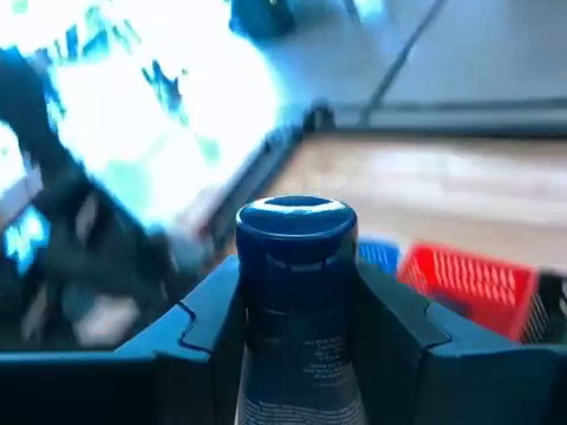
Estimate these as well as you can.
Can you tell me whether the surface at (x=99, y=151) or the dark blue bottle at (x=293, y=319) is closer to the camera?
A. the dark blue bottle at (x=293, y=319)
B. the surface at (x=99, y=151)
A
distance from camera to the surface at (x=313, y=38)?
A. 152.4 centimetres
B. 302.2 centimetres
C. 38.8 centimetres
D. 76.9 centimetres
B
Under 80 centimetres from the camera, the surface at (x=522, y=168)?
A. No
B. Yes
B
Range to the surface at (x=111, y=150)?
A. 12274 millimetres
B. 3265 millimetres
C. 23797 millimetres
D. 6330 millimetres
B
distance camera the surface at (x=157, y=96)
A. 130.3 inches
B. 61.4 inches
A
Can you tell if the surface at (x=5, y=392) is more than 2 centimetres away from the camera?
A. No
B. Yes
B
